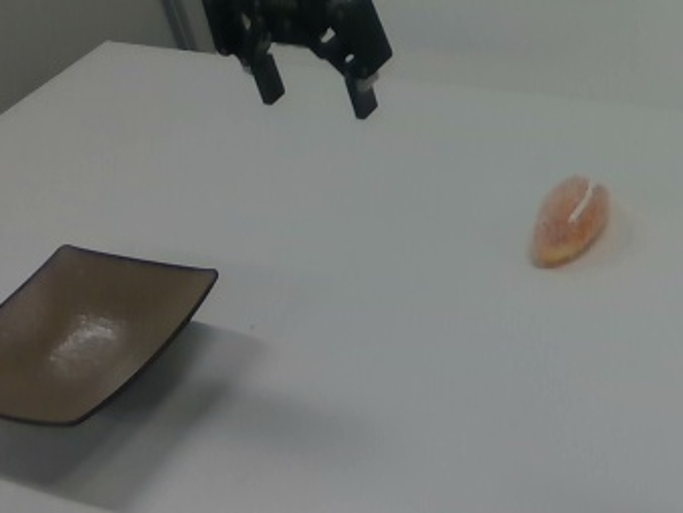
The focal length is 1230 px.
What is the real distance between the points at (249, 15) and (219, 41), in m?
0.049
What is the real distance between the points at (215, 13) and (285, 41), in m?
0.064
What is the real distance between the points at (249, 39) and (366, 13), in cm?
10.5
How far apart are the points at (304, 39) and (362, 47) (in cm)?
4.8
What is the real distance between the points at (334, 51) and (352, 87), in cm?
3.2
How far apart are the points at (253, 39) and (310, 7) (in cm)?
6.8
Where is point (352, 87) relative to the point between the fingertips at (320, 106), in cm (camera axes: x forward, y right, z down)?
-4.8, 3.1, -1.2
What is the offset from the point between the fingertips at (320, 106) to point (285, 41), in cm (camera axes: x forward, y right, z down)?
-4.4, -1.9, -4.6
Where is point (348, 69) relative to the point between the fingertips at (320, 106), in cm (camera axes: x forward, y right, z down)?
-6.1, 3.0, -2.4
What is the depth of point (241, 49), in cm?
94.3
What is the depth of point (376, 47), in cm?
89.7
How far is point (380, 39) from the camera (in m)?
0.892
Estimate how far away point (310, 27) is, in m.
0.891
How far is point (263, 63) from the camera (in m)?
0.960
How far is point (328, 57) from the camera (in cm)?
89.5
